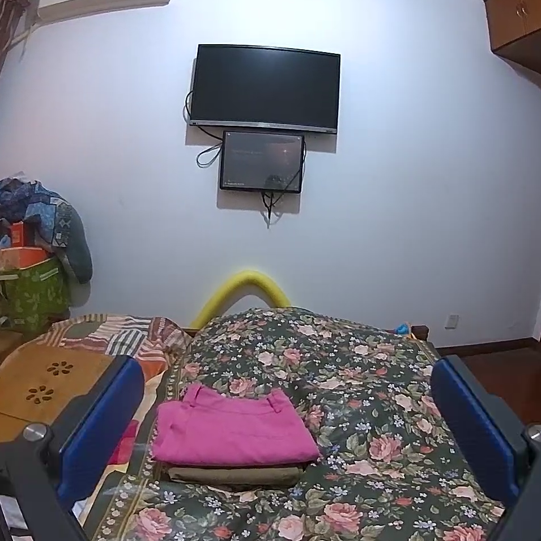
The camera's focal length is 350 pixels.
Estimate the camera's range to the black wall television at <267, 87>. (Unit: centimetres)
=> Along the camera's viewing axis, the black wall television at <267, 87> is 154.8 cm out.
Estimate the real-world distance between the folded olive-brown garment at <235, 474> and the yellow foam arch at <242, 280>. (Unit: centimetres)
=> Measured point to point, the folded olive-brown garment at <235, 474> and the yellow foam arch at <242, 280> are 135.4 cm apart.
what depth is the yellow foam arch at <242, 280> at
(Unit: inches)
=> The camera is separated from the yellow foam arch at <242, 280> by 69.6 in.
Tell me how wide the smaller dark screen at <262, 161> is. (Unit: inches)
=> The estimated width of the smaller dark screen at <262, 161> is 15.3 in.
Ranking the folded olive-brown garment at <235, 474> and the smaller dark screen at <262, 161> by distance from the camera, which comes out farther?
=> Given the folded olive-brown garment at <235, 474> and the smaller dark screen at <262, 161>, the farther one from the lens is the smaller dark screen.
